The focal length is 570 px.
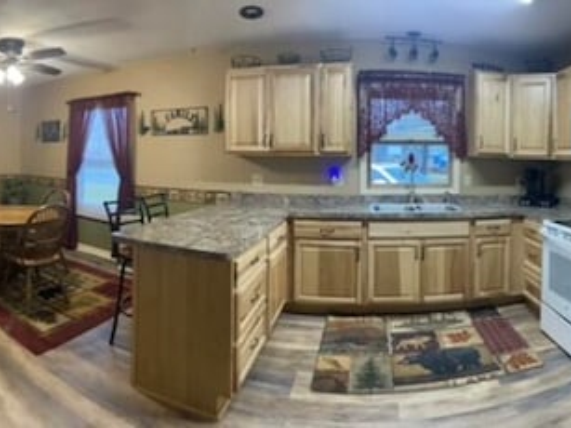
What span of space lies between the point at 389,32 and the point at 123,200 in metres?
3.42

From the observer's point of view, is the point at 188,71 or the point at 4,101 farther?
the point at 4,101

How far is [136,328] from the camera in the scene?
3.02 m

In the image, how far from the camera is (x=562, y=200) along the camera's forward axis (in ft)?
15.7

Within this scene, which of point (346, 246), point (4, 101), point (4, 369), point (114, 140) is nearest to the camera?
point (4, 369)

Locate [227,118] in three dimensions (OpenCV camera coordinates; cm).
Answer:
(-46, -80, 485)

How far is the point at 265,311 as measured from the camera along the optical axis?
352 cm

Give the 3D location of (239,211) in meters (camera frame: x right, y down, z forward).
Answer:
(-0.34, -0.02, 4.48)

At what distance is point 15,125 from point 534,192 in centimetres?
679

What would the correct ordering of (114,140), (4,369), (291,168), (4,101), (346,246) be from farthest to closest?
(4,101) > (114,140) > (291,168) > (346,246) > (4,369)

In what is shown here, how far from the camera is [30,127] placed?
802 cm

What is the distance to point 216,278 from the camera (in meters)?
2.71

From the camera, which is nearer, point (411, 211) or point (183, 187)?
point (411, 211)

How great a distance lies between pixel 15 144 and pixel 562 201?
7.03 metres

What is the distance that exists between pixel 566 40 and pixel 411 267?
2252 mm

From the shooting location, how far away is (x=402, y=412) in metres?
2.73

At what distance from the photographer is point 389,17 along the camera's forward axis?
415 cm

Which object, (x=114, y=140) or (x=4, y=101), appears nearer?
(x=114, y=140)

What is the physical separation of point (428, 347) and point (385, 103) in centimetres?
211

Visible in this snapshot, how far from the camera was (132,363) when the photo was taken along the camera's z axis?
3.10 metres

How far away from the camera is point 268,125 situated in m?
4.65

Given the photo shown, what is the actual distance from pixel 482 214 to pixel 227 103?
2.25m

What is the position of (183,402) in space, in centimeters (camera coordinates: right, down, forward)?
(-49, 92, 286)
